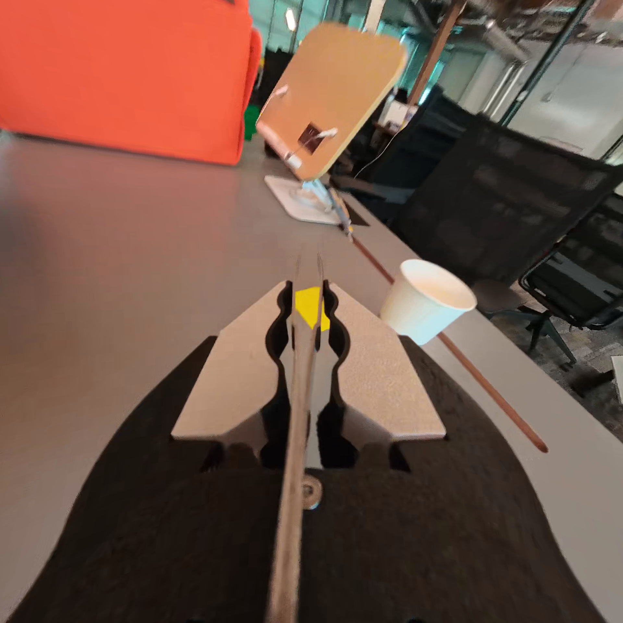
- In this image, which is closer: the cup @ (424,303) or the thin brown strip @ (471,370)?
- the cup
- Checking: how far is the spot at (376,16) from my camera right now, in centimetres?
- 357.2 cm
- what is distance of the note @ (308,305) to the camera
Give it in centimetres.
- 37.2 cm
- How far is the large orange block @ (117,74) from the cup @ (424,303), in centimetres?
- 61.8 cm
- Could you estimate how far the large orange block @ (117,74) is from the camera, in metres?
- 0.442 m
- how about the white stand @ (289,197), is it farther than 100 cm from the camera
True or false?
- false
